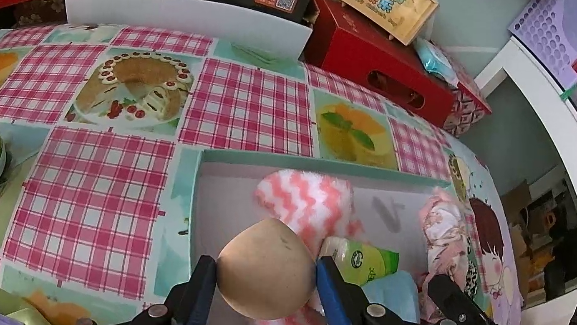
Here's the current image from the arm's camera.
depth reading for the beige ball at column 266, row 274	10.9 centimeters
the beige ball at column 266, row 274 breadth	4.6 centimeters
